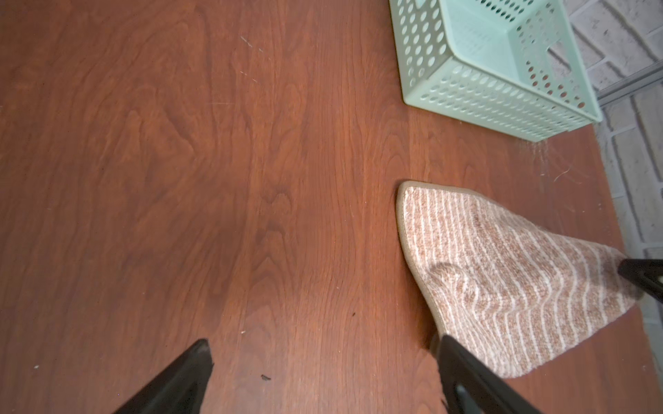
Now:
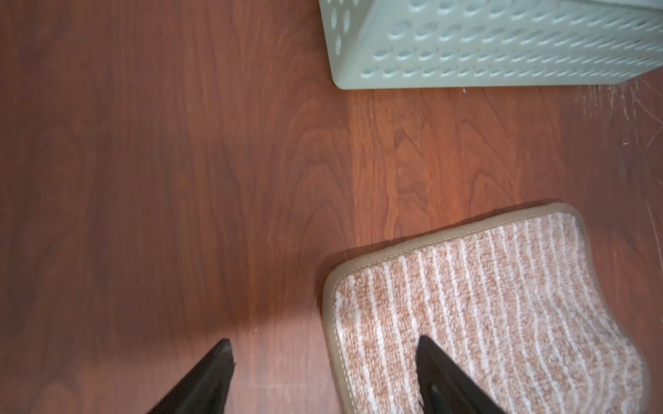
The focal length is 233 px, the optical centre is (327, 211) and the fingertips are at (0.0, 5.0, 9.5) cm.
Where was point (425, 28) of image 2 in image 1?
[455, 81]
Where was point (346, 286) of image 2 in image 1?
[409, 190]
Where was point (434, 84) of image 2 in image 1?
[448, 113]
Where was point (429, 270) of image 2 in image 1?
[446, 201]
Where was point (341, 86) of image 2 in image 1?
[407, 102]
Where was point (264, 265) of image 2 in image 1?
[370, 173]
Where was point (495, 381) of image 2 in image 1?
[487, 269]
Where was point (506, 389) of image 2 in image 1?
[497, 274]
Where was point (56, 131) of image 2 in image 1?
[292, 85]
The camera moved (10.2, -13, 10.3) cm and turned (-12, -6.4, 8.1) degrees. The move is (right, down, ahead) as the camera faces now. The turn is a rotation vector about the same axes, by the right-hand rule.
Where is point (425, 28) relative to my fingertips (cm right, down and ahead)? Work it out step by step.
Match in image 1: (455, 81)
Lens distortion: small
Corrected for the turn = (455, 81) rotated by (12, 6.4, -8.1) degrees = (489, -32)
Shift in x = 489 - 425 = 64 px
Pixels from centre = 489 - 327 = 162 px
Depth = (focal length * move right - pixels from centre * move ahead) / shift = (233 * 10.2 - 162 * 10.3) / 64 = (2376.6 - 1668.6) / 64 = 708 / 64 = 11.1 cm
Right of the camera ≈ 4.7 cm
Down from the camera ≈ -8.2 cm
Offset = (right, down, depth) - fingertips = (4.7, -8.2, 11.1) - (0.0, 5.0, 9.5) = (4.7, -13.2, 1.6) cm
Would closing now pinch that exact spot? no
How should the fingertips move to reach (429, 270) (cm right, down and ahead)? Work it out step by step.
Match in image 1: (446, 201)
Lens distortion: small
Corrected for the turn = (446, 201) rotated by (12, 6.4, -8.1) degrees = (480, 128)
Shift in y = 128 - 270 = -142 px
Pixels from centre = 128 - 211 = -83 px
Depth = (focal length * move down - pixels from centre * move ahead) / shift = (233 * (-13) - (-83) * 10.3) / (-142) = (-3029 - (-854.9)) / (-142) = -2174.1 / (-142) = 15.3 cm
Right of the camera ≈ 6.8 cm
Down from the camera ≈ 3.7 cm
Offset = (right, down, depth) - fingertips = (6.8, 3.7, 15.3) - (0.0, 5.0, 9.5) = (6.8, -1.3, 5.8) cm
Would closing now pinch that exact spot? no
